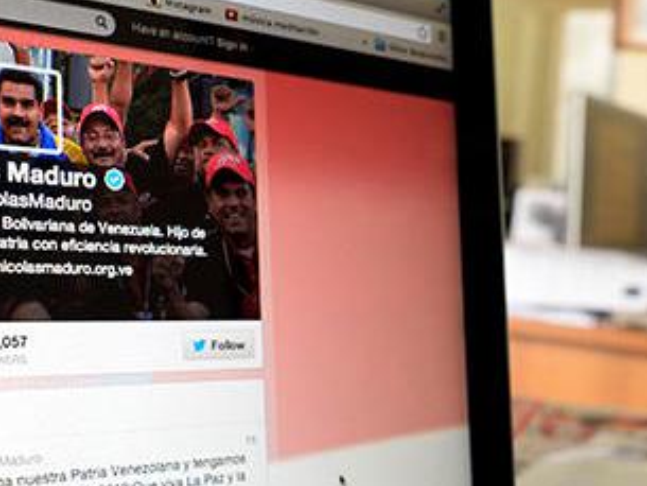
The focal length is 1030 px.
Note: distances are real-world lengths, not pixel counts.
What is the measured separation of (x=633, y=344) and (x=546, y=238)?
510mm

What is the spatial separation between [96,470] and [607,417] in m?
0.79

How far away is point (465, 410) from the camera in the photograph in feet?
1.25

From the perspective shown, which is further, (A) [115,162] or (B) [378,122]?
(B) [378,122]

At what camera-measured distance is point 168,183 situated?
323mm

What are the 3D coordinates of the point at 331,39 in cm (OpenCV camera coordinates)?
(0, -7, 36)

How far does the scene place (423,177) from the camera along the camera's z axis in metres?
0.38

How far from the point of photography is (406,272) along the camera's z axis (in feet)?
1.22

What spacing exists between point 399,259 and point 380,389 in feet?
0.16

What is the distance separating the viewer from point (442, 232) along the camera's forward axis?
384 millimetres

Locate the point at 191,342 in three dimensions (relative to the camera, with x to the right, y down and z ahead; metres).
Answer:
(-0.04, 0.03, 0.32)

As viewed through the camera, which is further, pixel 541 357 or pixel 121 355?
pixel 541 357

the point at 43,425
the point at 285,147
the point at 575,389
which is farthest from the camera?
the point at 575,389

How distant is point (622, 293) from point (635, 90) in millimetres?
1238

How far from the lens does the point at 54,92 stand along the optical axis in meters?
0.31

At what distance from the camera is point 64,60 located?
31 cm

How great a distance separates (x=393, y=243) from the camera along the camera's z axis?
368 millimetres

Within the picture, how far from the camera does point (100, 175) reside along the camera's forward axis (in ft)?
1.02

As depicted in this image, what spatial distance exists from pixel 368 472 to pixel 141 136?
13cm

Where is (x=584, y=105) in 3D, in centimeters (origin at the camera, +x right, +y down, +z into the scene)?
(43, -23, 169)

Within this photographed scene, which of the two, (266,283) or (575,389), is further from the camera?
(575,389)

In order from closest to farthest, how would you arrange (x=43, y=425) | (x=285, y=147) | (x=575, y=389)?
1. (x=43, y=425)
2. (x=285, y=147)
3. (x=575, y=389)

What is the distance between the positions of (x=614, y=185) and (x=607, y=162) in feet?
0.16
